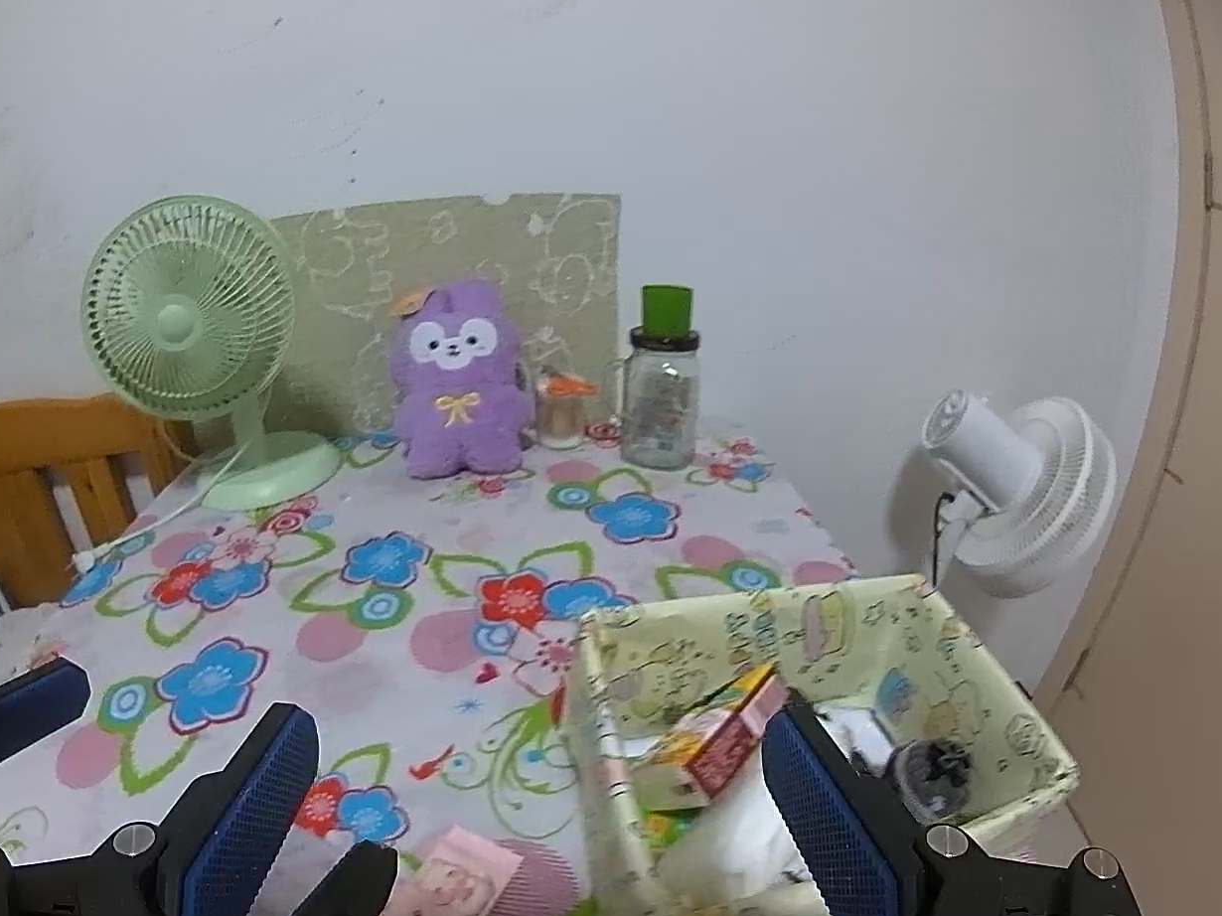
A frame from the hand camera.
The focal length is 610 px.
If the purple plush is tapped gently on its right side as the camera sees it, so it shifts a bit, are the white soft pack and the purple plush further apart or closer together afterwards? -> further apart
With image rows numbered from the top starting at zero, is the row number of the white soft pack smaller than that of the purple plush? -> no
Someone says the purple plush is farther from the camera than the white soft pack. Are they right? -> yes
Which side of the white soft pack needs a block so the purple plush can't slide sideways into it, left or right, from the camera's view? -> left
